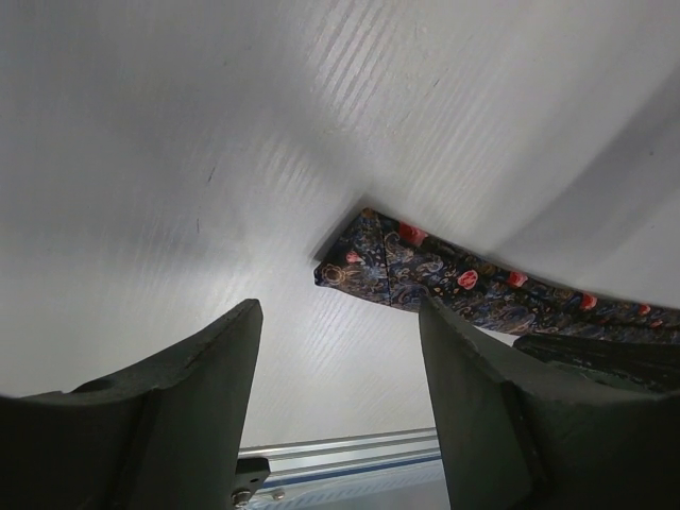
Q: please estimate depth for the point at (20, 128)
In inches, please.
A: That's 4.0 inches.
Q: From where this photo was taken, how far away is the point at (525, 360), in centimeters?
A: The depth is 8.9 centimeters.
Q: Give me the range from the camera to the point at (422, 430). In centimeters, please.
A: 36.0 centimeters, roughly.
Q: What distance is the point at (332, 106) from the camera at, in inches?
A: Roughly 5.0 inches.
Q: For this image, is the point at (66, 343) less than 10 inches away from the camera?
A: yes
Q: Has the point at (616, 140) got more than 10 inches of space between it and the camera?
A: no
